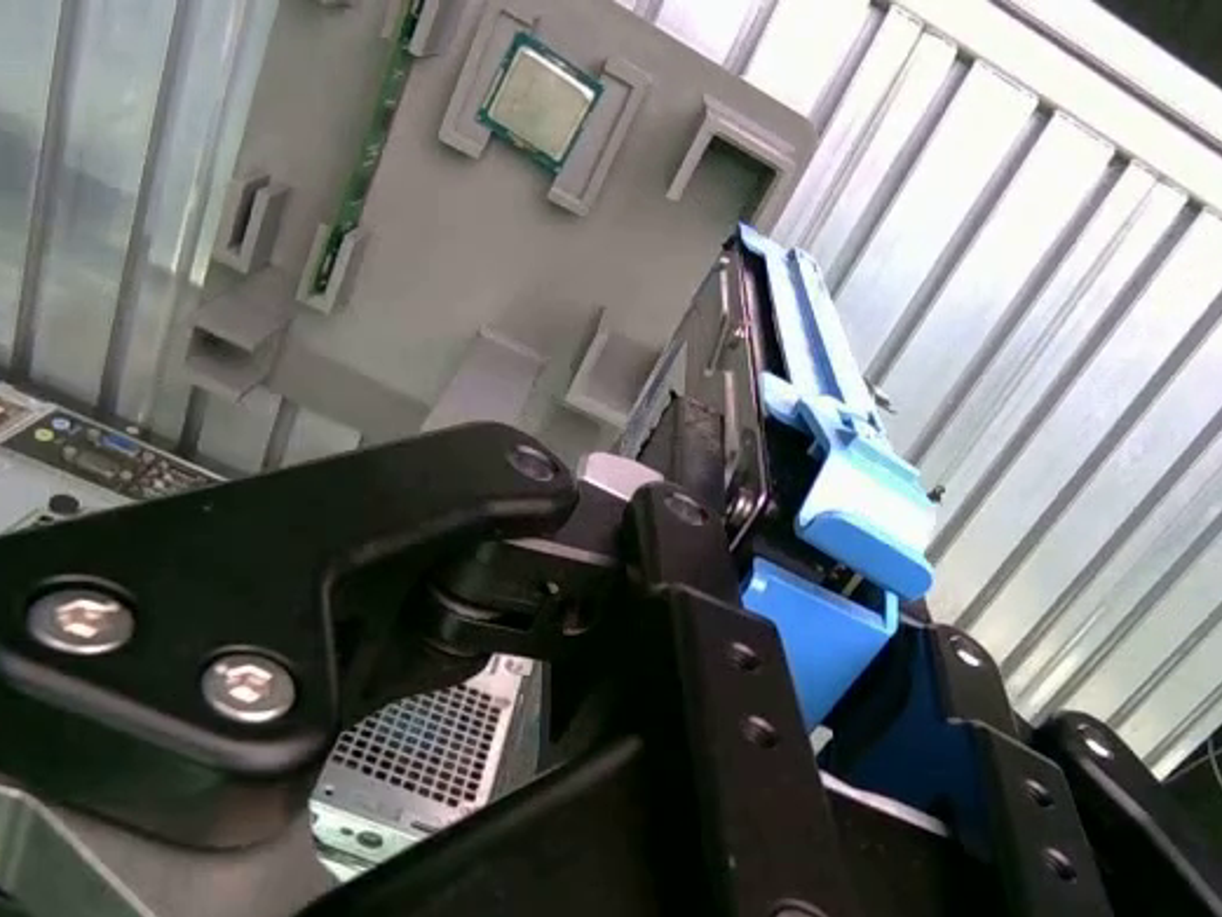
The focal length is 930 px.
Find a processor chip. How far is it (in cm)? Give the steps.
Location: (538, 106)
Edge pixels: (497, 74), (581, 131)
Apparent size = √((581 - 497)² + (131 - 74)²) = 102 px
Physical size ≈ 3.7 cm
Distance from the camera = focal length × physical size / apparent size = 930 × 3.7 / 102 = 33.7 cm
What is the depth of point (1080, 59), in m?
0.36
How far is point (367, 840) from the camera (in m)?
0.34
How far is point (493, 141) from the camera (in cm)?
37.4
